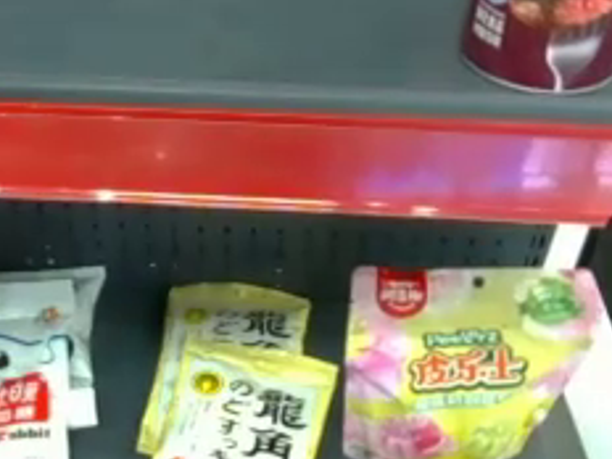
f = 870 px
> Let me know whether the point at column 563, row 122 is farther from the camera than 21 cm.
yes
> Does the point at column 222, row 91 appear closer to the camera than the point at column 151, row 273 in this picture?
yes
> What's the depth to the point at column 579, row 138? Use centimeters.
The point at column 579, row 138 sits about 35.4 cm away.
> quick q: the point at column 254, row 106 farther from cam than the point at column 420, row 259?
no
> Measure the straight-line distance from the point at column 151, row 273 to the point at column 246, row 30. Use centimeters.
About 48.8 cm.
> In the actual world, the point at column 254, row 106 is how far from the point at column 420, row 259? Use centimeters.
Estimated: 50.0 cm.
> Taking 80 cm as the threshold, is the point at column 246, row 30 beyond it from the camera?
no
